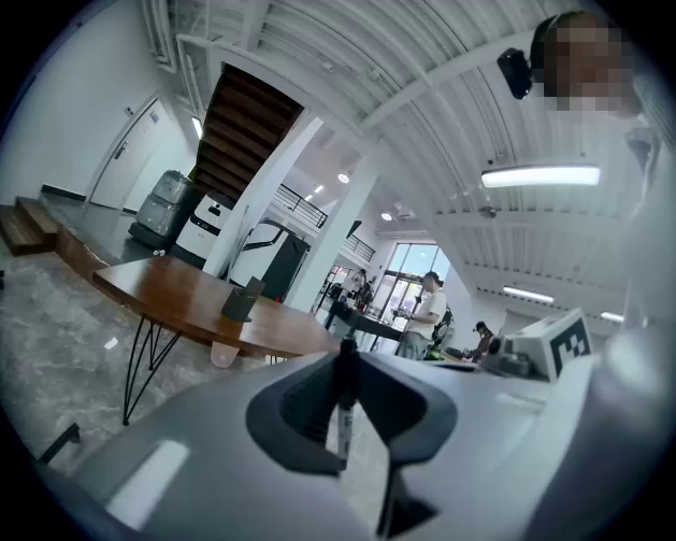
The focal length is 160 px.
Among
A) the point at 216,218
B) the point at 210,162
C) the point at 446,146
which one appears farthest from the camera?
the point at 210,162

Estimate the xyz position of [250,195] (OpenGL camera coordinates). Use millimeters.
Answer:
(-809, 700, -1333)

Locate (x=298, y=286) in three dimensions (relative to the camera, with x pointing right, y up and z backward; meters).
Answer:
(-0.373, -0.151, -1.493)

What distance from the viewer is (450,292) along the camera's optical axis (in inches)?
199.94

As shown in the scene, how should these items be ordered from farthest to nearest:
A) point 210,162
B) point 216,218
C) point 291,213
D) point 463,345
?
point 291,213
point 463,345
point 210,162
point 216,218

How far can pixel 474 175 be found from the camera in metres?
1.438

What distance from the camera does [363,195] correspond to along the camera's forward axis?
167.1 cm

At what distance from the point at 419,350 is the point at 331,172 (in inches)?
257.88

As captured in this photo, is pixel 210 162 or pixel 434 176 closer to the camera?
pixel 434 176

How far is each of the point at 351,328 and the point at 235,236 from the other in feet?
4.772

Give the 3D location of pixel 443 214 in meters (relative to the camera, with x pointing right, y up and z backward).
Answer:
(1.745, 0.936, -2.334)

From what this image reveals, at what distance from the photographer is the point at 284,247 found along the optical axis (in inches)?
69.78

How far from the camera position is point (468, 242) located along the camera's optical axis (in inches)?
104.59

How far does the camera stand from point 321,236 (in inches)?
62.97

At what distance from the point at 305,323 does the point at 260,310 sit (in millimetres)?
275

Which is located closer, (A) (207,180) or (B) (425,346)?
(B) (425,346)

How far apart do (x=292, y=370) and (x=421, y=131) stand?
2.201m

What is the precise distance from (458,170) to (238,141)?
9.754 ft

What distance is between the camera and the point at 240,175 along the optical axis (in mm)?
2221

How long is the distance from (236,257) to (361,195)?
1.650 metres

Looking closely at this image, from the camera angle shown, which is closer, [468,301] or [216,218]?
[216,218]

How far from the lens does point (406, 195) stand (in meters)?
2.114

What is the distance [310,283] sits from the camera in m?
1.508
